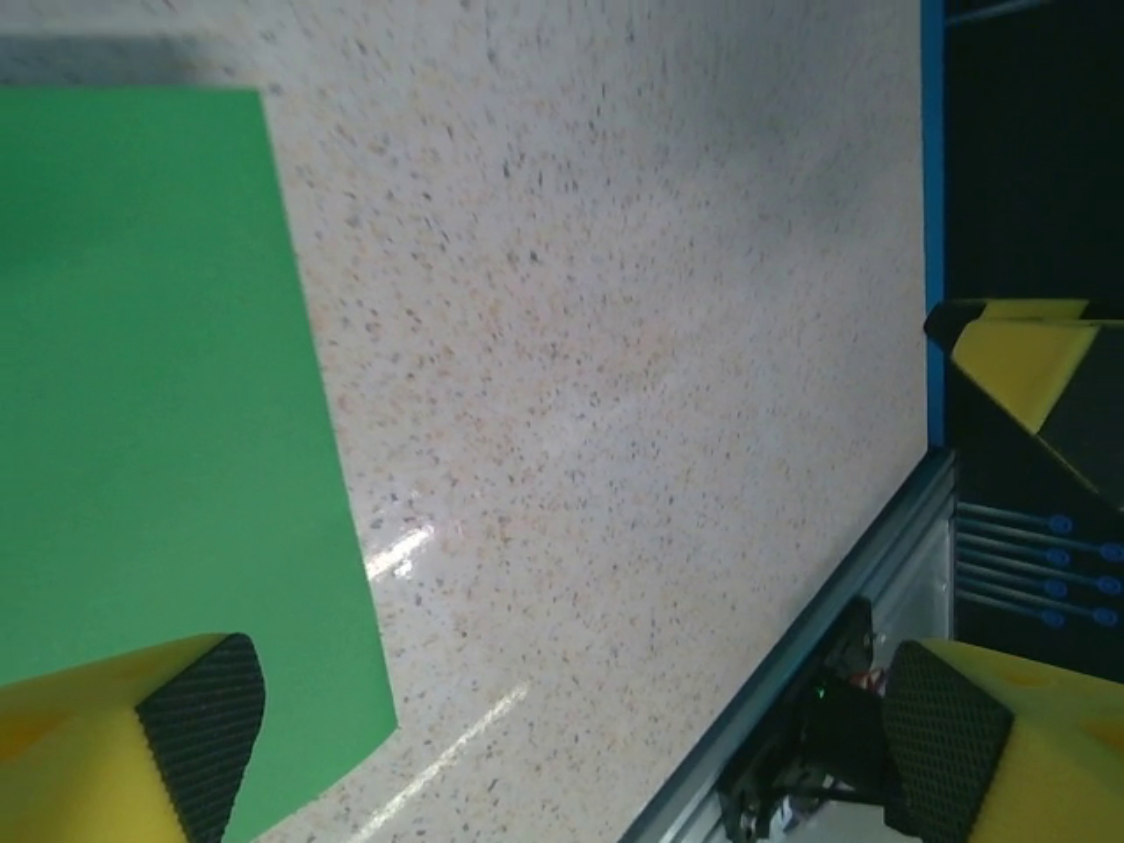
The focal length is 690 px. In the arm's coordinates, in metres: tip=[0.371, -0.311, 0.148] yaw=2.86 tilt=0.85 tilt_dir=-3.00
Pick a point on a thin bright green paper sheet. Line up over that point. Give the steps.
Thin bright green paper sheet: pixel (172, 508)
Where the gripper would land: (229, 497)
Gap right in the image: about -0.014 m
Gap up in the image: about 0.000 m
Image right, in the arm's axes = (cos(yaw), sin(yaw)) = (cos(2.86), sin(2.86)) = (-0.961, 0.278)
Image up, in the arm's axes = (-sin(yaw), cos(yaw)) = (-0.278, -0.961)
Move = gap right * image right + gap up * image up = -0.014 * (-0.961, 0.278) + 0.000 * (-0.278, -0.961) = (0.013, -0.004) m
Goal = tip + move = (0.371, -0.311) + (0.013, -0.004) = (0.384, -0.315) m
Distance to move = sqrt(0.013^2 + (-0.004)^2) = 0.014 m
Lined up to begin with (within 0.02 m)? 0.014 < 0.02, so yes
